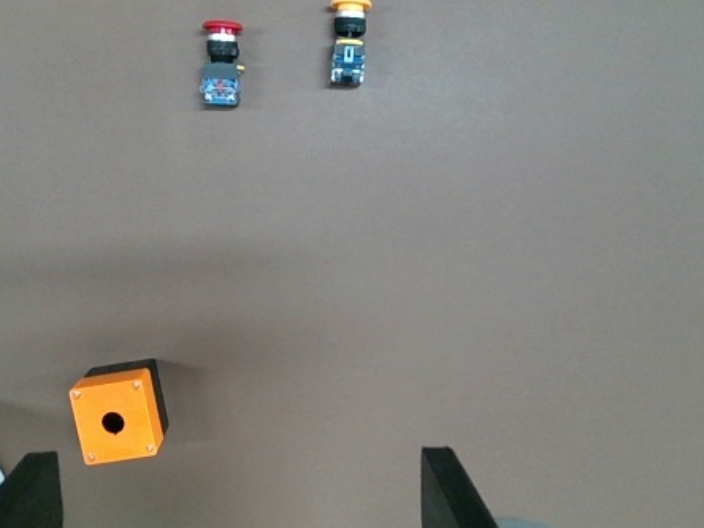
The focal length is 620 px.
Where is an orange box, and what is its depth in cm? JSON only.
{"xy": [116, 400], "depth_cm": 58.1}
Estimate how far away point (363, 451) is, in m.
0.65
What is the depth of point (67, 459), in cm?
65.6
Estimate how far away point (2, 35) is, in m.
0.60
